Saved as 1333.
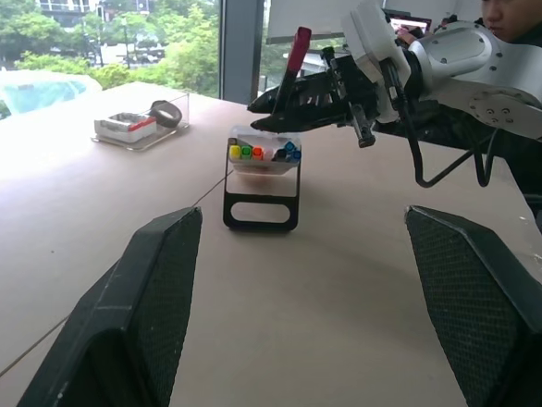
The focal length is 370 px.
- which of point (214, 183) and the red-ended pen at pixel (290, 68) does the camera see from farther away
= point (214, 183)
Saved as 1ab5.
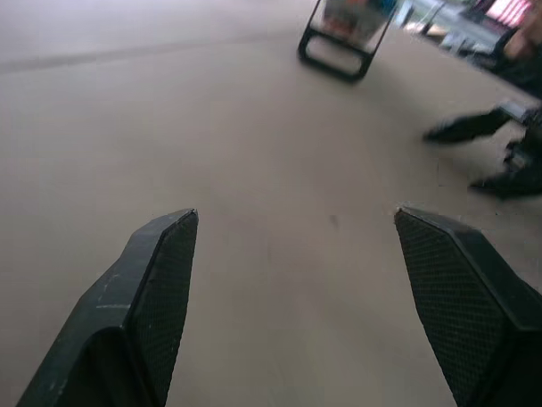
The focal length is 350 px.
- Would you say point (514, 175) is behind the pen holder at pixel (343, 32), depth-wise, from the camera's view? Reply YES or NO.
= NO
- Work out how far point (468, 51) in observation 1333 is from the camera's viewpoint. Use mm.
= 281
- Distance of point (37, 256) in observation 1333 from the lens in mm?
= 307
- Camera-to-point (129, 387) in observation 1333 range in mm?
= 63
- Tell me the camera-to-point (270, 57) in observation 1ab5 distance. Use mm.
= 358
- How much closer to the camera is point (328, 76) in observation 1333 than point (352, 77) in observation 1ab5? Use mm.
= 56
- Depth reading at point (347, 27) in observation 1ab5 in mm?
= 360
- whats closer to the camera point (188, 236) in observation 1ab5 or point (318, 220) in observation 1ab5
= point (188, 236) in observation 1ab5
